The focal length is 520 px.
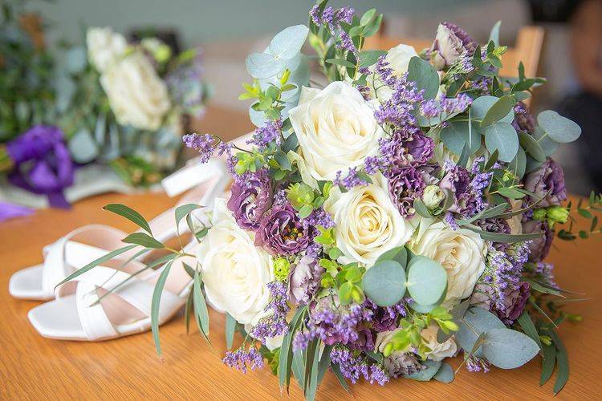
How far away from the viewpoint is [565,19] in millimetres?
4484

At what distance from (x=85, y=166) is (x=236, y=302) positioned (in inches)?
31.8

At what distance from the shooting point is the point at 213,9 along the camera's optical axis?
12.7 feet

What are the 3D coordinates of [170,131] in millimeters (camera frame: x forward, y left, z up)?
(1181, 295, 155)

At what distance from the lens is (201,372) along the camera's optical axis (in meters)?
0.56

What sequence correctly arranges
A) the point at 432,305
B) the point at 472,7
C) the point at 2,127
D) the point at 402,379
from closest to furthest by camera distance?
the point at 432,305, the point at 402,379, the point at 2,127, the point at 472,7

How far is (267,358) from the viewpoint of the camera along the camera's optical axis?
56 cm

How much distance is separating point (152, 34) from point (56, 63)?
0.26 metres

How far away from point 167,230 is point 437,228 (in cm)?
41

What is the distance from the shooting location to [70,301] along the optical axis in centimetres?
69

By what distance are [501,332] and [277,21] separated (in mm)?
4024

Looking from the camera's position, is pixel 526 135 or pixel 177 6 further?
pixel 177 6

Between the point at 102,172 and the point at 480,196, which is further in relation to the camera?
the point at 102,172

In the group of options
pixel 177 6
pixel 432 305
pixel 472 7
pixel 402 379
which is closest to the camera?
pixel 432 305

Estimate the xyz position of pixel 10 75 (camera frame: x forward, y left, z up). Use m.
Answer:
(1.13, 0.63, 0.27)

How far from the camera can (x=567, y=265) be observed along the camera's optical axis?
805 millimetres

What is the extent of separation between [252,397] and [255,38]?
3507 mm

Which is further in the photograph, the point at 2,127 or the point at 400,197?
the point at 2,127

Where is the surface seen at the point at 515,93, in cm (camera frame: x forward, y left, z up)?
(57, -23, 12)

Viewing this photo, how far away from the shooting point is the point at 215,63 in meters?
3.37

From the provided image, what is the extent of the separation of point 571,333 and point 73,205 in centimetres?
93

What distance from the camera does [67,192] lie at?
3.64 ft

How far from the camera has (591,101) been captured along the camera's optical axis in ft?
9.03
